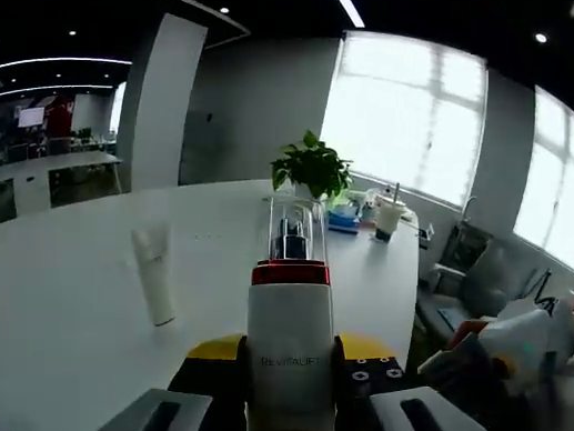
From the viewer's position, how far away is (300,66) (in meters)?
2.413

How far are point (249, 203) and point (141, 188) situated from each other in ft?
6.621

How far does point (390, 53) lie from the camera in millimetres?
1977

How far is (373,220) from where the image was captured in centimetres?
112.0

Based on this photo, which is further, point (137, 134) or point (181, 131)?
point (181, 131)

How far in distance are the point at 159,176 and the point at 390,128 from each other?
2.674m

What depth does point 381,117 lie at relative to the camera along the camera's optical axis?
2202 millimetres

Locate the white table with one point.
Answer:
(64,314)

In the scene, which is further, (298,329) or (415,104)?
(415,104)

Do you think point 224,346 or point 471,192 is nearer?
point 224,346

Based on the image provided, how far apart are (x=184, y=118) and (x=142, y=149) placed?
0.655 m

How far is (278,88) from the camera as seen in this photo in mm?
2593

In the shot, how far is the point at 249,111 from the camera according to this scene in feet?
9.256

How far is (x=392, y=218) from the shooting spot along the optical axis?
878 mm

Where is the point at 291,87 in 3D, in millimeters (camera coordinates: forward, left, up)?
(2518, -54, 1540)

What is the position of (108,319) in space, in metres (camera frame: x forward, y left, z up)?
(0.274, 0.296, -0.166)

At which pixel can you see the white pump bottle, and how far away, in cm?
(290, 327), 8.7 cm

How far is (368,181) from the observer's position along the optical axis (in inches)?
92.89

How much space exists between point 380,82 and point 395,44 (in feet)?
1.848
